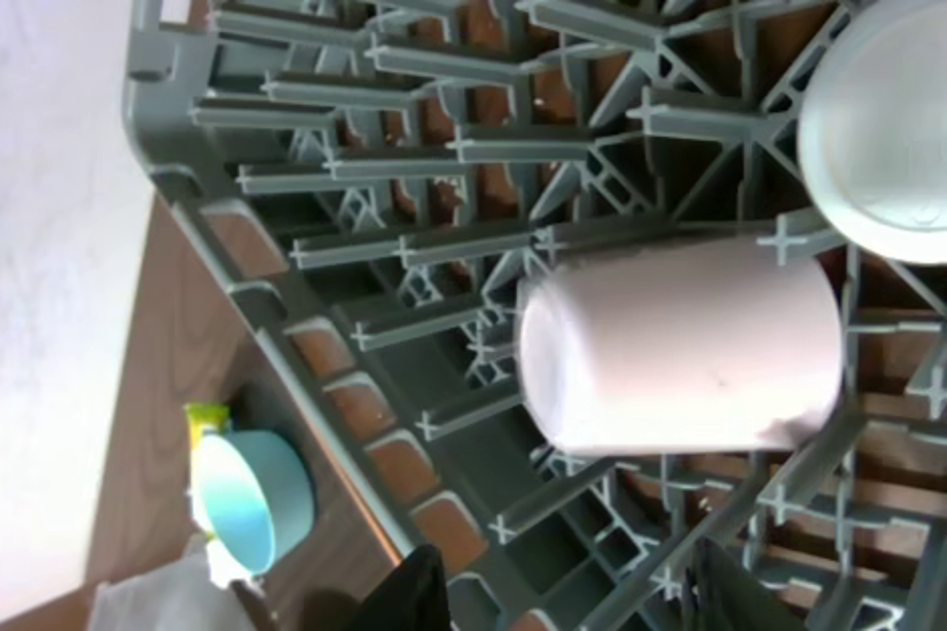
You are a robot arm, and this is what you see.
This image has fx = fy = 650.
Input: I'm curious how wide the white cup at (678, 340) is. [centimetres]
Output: 6.3 cm.
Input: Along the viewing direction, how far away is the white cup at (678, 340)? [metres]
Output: 0.188 m.
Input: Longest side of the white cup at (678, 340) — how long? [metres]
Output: 0.100 m.
